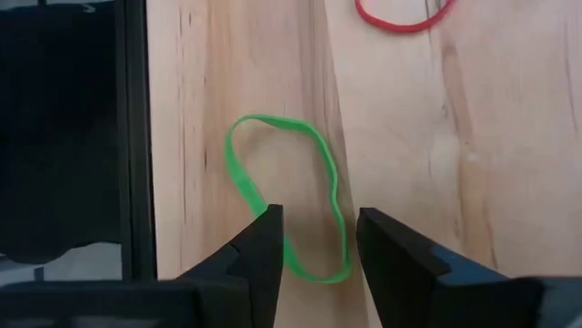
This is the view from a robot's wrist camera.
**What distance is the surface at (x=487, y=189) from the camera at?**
about 0.096 meters

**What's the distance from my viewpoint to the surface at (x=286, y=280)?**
about 0.110 meters

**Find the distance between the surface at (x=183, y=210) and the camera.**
about 0.120 meters

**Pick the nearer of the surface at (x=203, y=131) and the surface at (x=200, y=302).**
the surface at (x=200, y=302)

